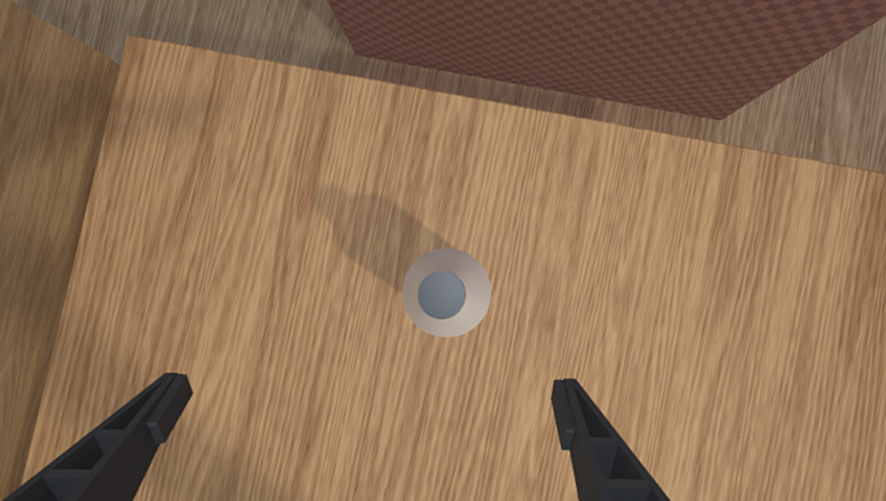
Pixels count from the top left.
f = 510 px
[request] depth of the bottle at 446,292
Give it in mm. Number only.
[reply] 318
[request] In this image, how far are the gripper's fingertips from point 618,187 in mm? Number only.
[reply] 420
[request] How far does the arm still need to advance before the fingertips are even with point 426,390 in mm? Number only.
[reply] 258
